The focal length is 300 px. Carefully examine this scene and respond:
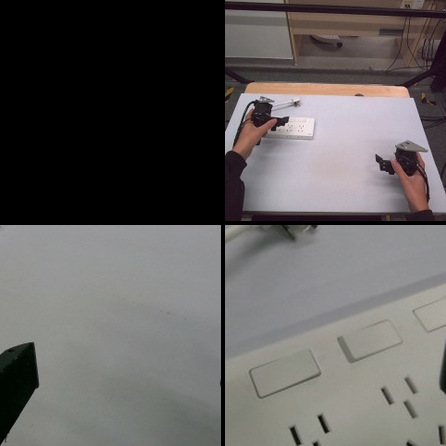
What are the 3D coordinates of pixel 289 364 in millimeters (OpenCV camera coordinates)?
(-21, 13, 136)

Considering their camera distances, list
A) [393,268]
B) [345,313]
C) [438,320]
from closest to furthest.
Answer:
[438,320]
[345,313]
[393,268]

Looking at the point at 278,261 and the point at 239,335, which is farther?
the point at 278,261

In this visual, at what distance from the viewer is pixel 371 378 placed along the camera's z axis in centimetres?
14.2

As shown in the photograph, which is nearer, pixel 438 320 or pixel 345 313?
pixel 438 320

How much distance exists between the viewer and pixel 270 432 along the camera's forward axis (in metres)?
0.122

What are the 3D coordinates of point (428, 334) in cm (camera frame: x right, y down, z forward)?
(4.5, -0.1, 15.9)

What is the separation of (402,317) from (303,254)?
0.081m

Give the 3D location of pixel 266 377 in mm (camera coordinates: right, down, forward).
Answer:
(-31, 18, 131)

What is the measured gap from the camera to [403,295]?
0.199 metres

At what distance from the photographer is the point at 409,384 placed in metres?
0.144

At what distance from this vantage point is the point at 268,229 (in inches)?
8.02

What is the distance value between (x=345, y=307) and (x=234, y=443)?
0.103 meters

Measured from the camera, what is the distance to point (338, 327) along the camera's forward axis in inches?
5.92

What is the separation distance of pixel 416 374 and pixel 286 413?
2.46 inches

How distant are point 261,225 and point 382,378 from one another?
0.412 ft

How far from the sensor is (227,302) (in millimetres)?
173

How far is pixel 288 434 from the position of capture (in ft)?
0.406

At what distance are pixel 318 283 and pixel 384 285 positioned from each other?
0.139 ft

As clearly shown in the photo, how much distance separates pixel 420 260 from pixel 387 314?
0.076m

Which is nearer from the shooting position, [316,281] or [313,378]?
[313,378]

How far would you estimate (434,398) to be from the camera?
0.144 meters

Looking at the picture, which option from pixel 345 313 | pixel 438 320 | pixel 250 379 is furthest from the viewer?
pixel 345 313
